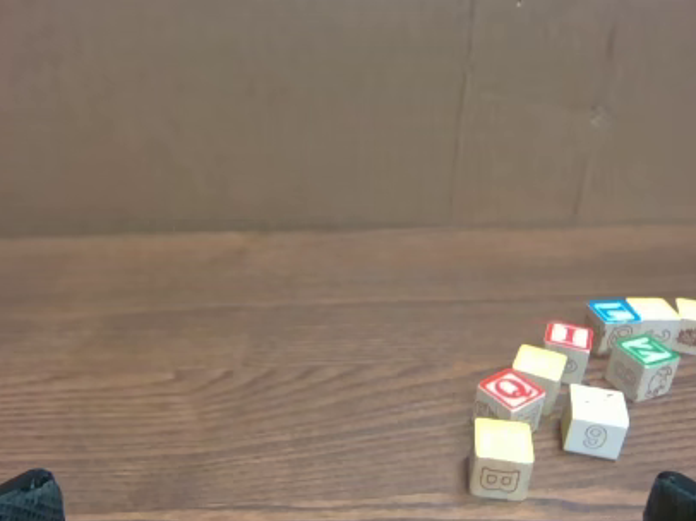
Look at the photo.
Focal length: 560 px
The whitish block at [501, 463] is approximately 3.1 cm in width.
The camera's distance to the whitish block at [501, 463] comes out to 28.8 cm.
